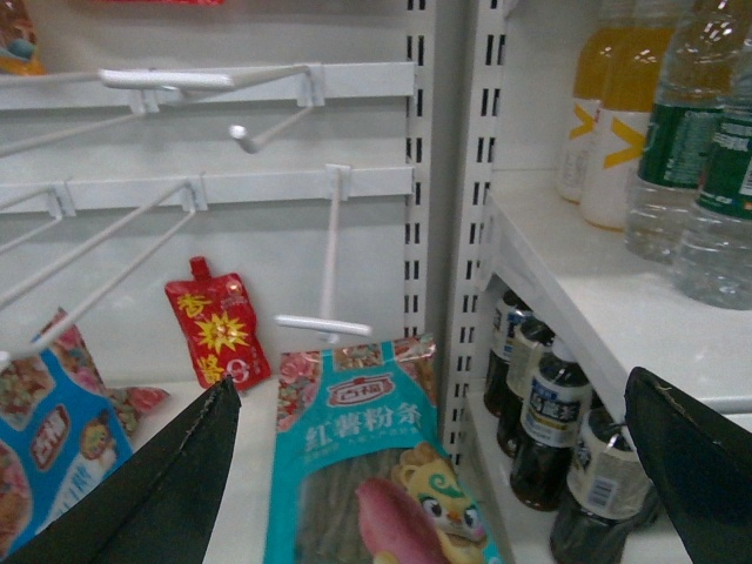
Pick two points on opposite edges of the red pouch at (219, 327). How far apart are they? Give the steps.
Real span ≈ 17.4 cm
Endpoints: (193, 257), (242, 389)
Span in pixels = √((242 − 193)² + (389 − 257)²) = 141 px
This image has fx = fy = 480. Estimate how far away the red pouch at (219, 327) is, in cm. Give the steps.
Distance = focal length × real span / span in pixels = 480 × 17.4 / 141 = 59.2 cm
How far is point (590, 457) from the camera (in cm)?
38.2
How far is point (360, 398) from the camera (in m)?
0.523
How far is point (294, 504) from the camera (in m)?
0.432
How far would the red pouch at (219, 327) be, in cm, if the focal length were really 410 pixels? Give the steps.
Distance = focal length × real span / span in pixels = 410 × 17.4 / 141 = 50.6 cm
